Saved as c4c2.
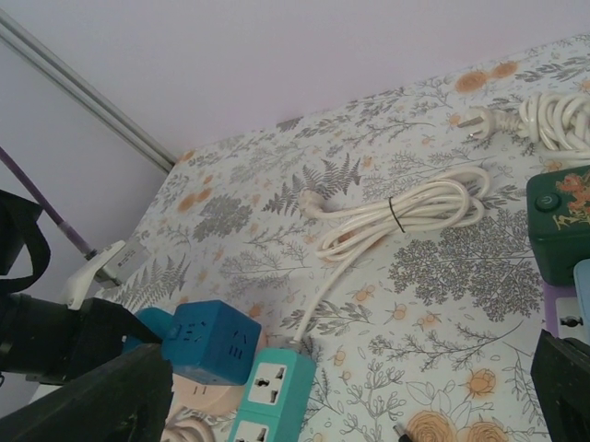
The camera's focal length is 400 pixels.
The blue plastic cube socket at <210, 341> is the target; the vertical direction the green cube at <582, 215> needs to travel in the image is down.
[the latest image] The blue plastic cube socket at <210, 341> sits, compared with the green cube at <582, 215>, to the left in the photo.
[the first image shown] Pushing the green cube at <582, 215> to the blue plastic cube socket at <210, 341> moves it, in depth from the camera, farther
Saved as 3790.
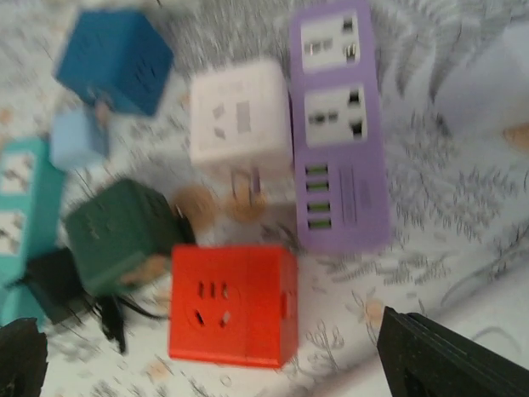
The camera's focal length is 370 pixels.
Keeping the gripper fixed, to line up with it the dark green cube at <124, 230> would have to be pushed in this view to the right.
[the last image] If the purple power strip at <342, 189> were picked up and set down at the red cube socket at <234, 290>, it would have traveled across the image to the left.
